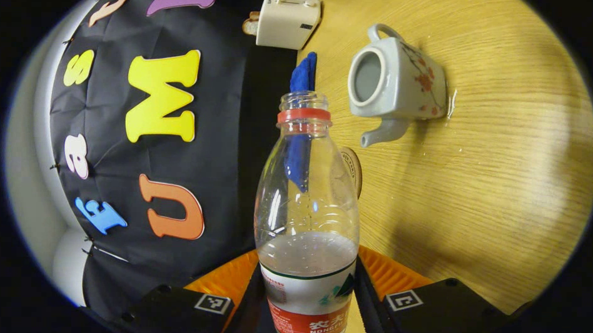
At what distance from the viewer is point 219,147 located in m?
0.62

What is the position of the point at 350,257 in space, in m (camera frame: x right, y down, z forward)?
(0.028, 0.054, 0.092)

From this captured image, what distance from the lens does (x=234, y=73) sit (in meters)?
0.56

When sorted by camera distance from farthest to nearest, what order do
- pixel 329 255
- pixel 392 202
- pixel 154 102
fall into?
pixel 154 102 → pixel 392 202 → pixel 329 255

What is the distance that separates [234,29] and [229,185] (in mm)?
618

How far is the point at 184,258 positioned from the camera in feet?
2.15

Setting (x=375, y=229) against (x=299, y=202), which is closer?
(x=299, y=202)

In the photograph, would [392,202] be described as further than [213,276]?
Yes

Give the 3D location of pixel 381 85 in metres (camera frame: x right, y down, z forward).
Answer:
(0.050, -0.056, 0.103)

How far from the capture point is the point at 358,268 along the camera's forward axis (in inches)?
3.89

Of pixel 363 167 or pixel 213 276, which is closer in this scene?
pixel 213 276

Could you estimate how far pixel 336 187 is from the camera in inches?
3.74

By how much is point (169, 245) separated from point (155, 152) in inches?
17.03

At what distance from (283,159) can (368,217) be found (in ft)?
0.57

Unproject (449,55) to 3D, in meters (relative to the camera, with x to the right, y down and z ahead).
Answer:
(0.123, -0.105, 0.103)

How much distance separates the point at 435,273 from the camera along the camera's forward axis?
0.369 ft

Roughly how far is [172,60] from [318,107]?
69.5 centimetres

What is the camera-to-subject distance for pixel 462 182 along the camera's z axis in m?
0.11

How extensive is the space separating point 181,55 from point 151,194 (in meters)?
0.58

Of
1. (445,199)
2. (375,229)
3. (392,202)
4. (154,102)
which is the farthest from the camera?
(154,102)

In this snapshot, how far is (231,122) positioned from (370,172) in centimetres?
51.4

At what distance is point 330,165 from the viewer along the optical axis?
9.7 cm

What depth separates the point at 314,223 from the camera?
9.0 cm
